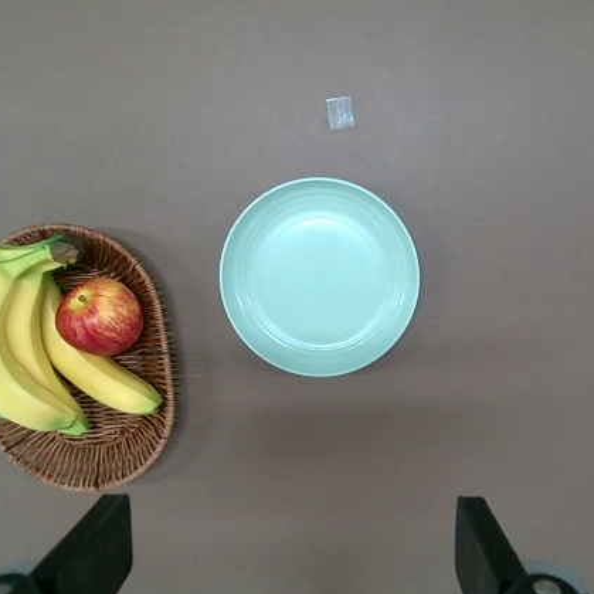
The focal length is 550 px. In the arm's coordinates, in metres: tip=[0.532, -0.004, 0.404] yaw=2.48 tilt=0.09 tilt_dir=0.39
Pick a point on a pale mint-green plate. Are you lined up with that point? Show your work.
Pale mint-green plate: pixel (319, 277)
Going straight down, the gripper lands at: (338, 294)
Error right in the picture ~ -0.019 m
Error up in the picture ~ 0.018 m
Picture right, in the arm's axes = (cos(yaw), sin(yaw)) = (cos(2.48), sin(2.48)) = (-0.789, 0.614)
Picture up, in the arm's axes = (-sin(yaw), cos(yaw)) = (-0.614, -0.789)
Move = error right * picture right + error up * picture up = -0.019 * (-0.789, 0.614) + 0.018 * (-0.614, -0.789) = (0.004, -0.026) m
Target = tip + move = (0.532, -0.004) + (0.004, -0.026) = (0.536, -0.030) m
Distance to move = sqrt(0.004**2 + (-0.026)**2) = 0.026 m
Lined up (within 0.02 m)? 0.026 >= 0.02, so no
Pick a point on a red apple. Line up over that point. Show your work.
Red apple: pixel (101, 315)
Going straight down, the gripper lands at: (338, 294)
Error right in the picture ~ -0.224 m
Error up in the picture ~ -0.008 m
Picture right, in the arm's axes = (cos(yaw), sin(yaw)) = (cos(2.48), sin(2.48)) = (-0.789, 0.614)
Picture up, in the arm's axes = (-sin(yaw), cos(yaw)) = (-0.614, -0.789)
Move = error right * picture right + error up * picture up = -0.224 * (-0.789, 0.614) + (-0.008) * (-0.614, -0.789) = (0.182, -0.131) m
Target = tip + move = (0.532, -0.004) + (0.182, -0.131) = (0.714, -0.135) m
Distance to move = sqrt(0.182**2 + (-0.131)**2) = 0.224 m
Lined up before the move (within 0.02 m)? 0.224 >= 0.02, so no
